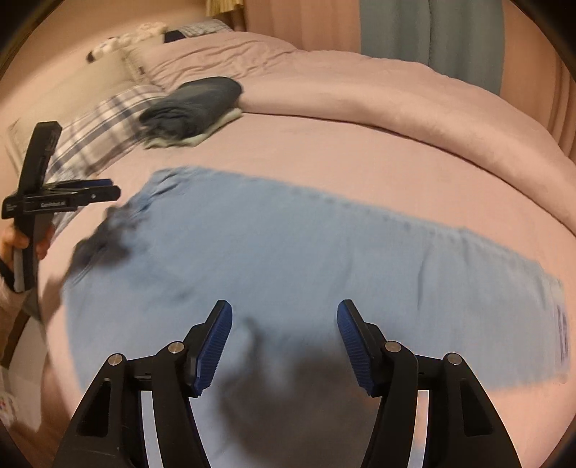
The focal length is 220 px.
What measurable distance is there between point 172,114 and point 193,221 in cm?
32.0

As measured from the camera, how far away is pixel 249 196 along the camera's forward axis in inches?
8.71

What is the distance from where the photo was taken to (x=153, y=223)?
204mm

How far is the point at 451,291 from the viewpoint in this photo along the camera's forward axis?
0.135 meters

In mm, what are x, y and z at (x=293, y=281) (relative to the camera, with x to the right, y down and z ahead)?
(5, 28, 155)

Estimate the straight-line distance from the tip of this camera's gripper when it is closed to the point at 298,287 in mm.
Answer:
24

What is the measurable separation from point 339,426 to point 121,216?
307 mm

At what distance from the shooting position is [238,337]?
129 mm

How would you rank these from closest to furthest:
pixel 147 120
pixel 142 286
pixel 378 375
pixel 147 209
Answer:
1. pixel 378 375
2. pixel 142 286
3. pixel 147 209
4. pixel 147 120

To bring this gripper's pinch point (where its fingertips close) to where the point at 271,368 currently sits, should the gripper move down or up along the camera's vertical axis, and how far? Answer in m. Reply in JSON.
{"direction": "down", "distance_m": 0.039}

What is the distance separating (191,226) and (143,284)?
7.0cm

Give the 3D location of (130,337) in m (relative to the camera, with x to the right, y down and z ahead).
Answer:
(-0.120, 0.074, 0.127)

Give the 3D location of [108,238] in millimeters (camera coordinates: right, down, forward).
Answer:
(-212, -4, 201)

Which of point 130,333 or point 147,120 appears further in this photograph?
point 147,120

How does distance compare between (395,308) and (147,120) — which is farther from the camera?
(147,120)

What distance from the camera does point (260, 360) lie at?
120mm

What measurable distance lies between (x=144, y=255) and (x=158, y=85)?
2.394 feet

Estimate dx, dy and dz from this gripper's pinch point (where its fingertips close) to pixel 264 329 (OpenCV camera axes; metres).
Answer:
(-0.015, 0.019, 0.003)

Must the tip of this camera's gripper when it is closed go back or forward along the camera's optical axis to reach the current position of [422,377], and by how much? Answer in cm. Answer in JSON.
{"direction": "back", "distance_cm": 7.2}

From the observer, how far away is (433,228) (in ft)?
0.581

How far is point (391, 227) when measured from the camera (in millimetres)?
182

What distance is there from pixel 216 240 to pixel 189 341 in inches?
4.54

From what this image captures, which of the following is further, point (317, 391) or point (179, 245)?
point (179, 245)

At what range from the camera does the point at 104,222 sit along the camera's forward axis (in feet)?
0.733

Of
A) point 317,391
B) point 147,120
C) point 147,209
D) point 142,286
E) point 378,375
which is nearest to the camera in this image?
point 378,375

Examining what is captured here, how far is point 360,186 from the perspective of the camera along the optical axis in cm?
22.7

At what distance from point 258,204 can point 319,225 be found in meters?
0.064
